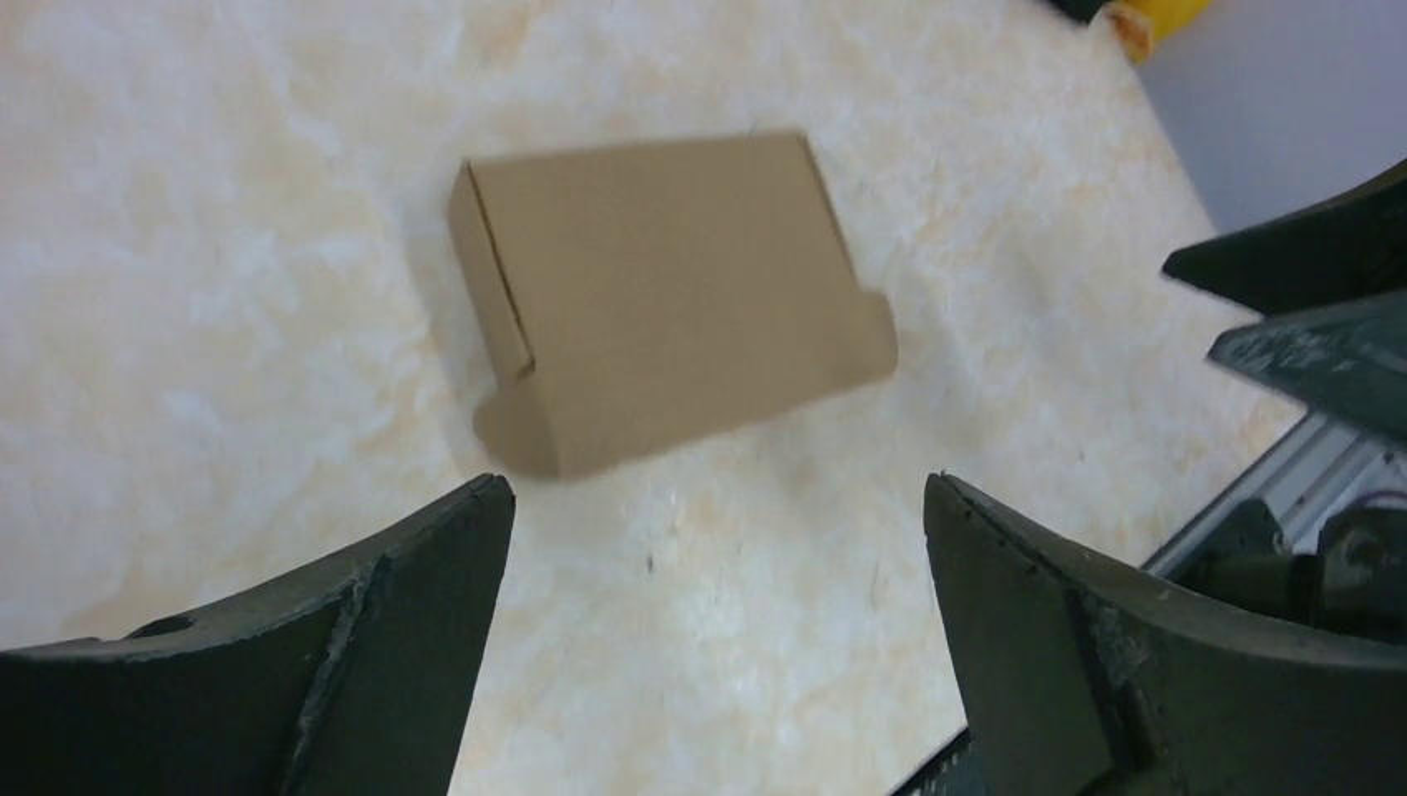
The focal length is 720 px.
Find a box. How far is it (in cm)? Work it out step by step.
Pixel: (681, 315)
Endpoints: (655, 142), (692, 439)
Size in the image = √((692 − 655)² + (439 − 142)²) = 299 px
True size ≈ 14.1 cm
Depth = focal length × true size / size in the image = 720 × 14.1 / 299 = 34.0 cm
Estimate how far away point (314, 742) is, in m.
0.077
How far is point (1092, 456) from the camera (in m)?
0.491
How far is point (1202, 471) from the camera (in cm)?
53.8
